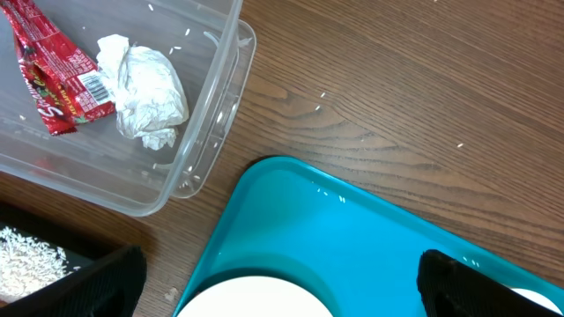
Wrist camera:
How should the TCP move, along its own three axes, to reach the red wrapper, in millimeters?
189 mm to the left / 34 mm up / 178 mm forward

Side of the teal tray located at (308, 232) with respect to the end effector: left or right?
right

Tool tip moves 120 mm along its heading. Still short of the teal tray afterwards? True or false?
true

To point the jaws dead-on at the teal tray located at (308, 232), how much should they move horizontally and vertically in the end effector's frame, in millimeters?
28 mm to the right / 132 mm down

